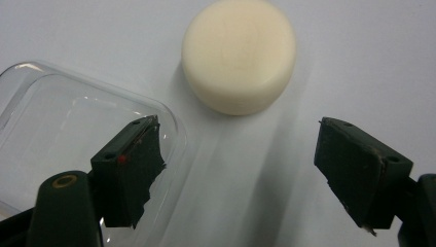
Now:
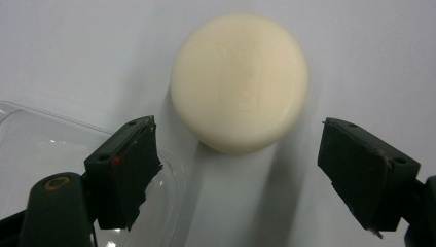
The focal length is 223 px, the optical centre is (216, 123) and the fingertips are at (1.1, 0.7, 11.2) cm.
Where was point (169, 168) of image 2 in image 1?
[174, 125]
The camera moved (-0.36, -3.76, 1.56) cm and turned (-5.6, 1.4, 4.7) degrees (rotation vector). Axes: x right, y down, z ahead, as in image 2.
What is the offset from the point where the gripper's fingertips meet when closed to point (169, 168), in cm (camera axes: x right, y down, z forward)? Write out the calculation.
Match in image 1: (174, 125)
Lens distortion: small
Without the rotation = (174, 125) rotated by (5.6, -1.4, -4.7) degrees = (168, 107)
Disparity in y = 107 - 168 = -61 px
Pixels from centre = 107 - 123 = -16 px
Depth = (focal length * move down - pixels from centre * move ahead) / disparity = (223 * (-3.76) - (-16) * 1.56) / (-61) = (-838.48 - (-24.96)) / (-61) = -813.52 / (-61) = 13.3 cm
Right of the camera = (x - centre x) * depth / focal length = (169 - 216) * 13.3 / 223 = -2.8 cm
Down from the camera = (y - centre y) * depth / focal length = (168 - 123) * 13.3 / 223 = 2.7 cm
Offset = (right, down, depth) - fingertips = (-2.8, 2.7, 13.3) - (1.1, 0.7, 11.2) = (-3.9, 2.0, 2.1) cm
Is that point where the fingertips would close? no
